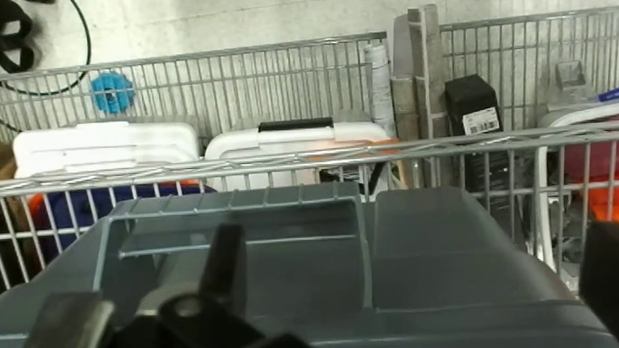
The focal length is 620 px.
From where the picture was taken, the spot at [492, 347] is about 10.1 in away.
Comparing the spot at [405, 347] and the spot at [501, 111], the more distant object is the spot at [501, 111].
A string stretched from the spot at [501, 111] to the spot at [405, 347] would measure 39.6 in.
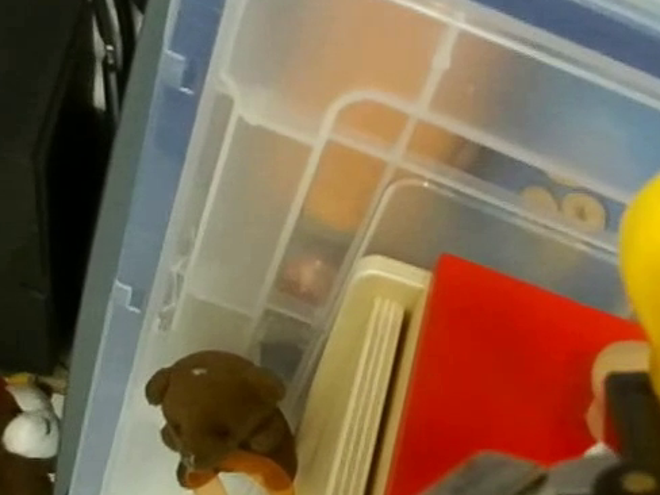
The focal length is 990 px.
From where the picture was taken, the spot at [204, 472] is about 13.3 in away.
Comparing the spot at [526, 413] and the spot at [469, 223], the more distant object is the spot at [469, 223].
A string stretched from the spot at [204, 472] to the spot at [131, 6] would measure 7.2 in.
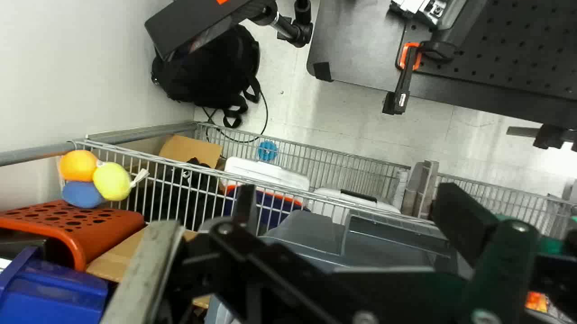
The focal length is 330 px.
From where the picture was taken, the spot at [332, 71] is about 22.1 in away.
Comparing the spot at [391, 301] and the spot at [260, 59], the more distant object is the spot at [260, 59].
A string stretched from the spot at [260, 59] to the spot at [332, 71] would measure 36.0 in.
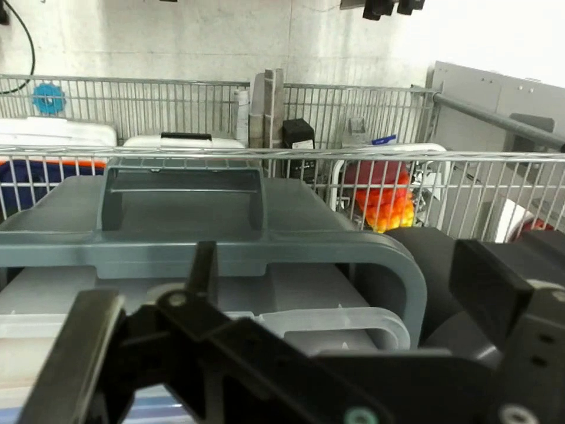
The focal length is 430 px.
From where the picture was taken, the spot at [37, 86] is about 43.7 in away.
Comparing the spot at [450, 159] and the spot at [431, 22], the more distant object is the spot at [431, 22].
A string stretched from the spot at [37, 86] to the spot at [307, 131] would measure 28.4 in.
